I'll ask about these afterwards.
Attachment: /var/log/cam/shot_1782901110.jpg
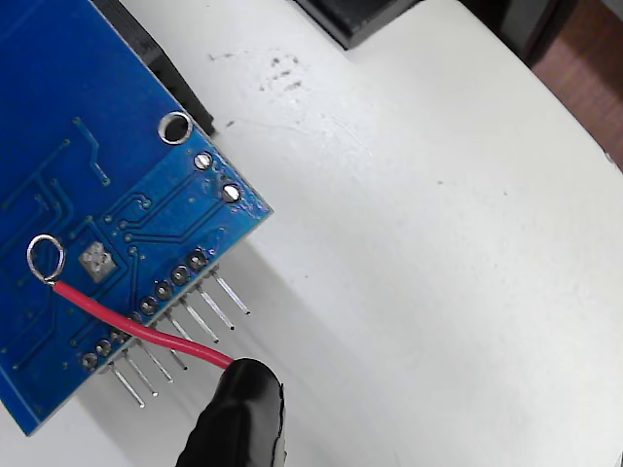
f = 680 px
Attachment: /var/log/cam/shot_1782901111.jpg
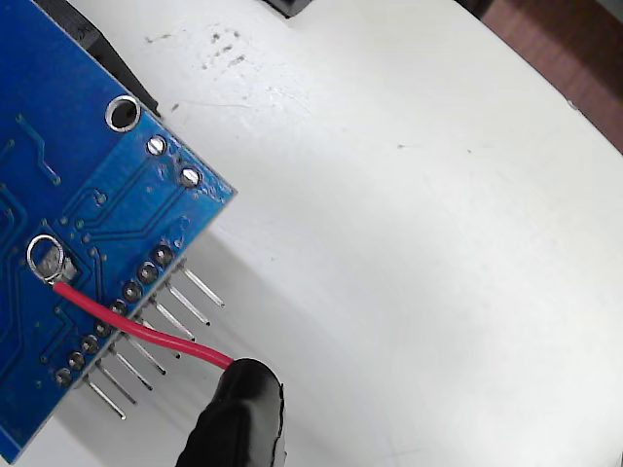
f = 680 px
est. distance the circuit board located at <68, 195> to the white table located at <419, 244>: 8.7 centimeters
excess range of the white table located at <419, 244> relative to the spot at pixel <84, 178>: 5.6 centimeters
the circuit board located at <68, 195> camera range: 10.5 centimeters
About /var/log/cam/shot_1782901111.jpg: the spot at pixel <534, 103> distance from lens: 16.6 centimeters
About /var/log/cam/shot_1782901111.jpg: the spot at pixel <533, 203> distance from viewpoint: 16.4 centimeters
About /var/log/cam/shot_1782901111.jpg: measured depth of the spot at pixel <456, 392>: 15.9 centimeters
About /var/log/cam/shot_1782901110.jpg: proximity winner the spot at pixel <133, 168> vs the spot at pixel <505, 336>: the spot at pixel <133, 168>
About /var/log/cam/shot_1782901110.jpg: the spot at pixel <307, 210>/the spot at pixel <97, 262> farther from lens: the spot at pixel <307, 210>
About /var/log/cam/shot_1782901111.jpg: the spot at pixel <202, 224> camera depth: 10.9 centimeters
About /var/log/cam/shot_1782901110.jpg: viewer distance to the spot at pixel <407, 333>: 16.7 centimeters
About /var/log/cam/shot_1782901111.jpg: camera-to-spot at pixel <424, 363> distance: 16.0 centimeters
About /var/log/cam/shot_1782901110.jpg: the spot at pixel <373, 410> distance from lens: 16.4 centimeters
